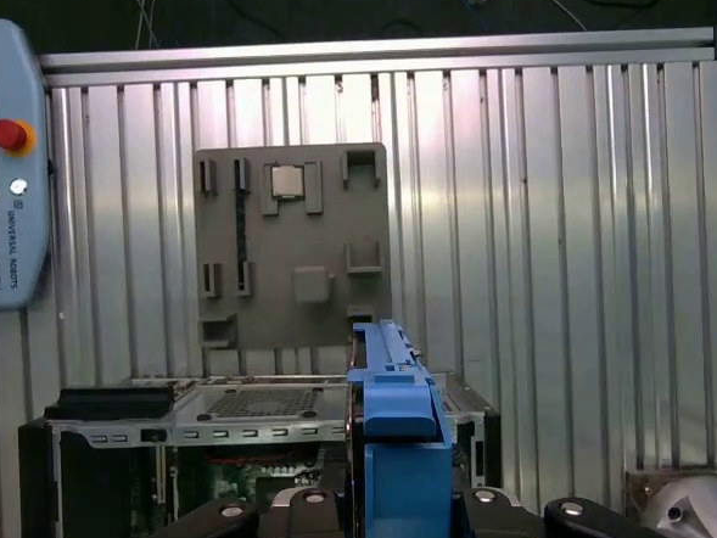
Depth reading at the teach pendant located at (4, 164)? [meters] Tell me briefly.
0.496 meters from the camera.
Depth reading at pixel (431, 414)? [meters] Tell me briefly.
0.119 meters from the camera.
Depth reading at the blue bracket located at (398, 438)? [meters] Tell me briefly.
0.119 meters from the camera.
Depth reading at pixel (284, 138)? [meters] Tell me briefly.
0.536 meters from the camera.
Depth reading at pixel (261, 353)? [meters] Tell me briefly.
0.530 meters from the camera.
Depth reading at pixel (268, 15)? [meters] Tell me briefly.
1.377 meters from the camera.
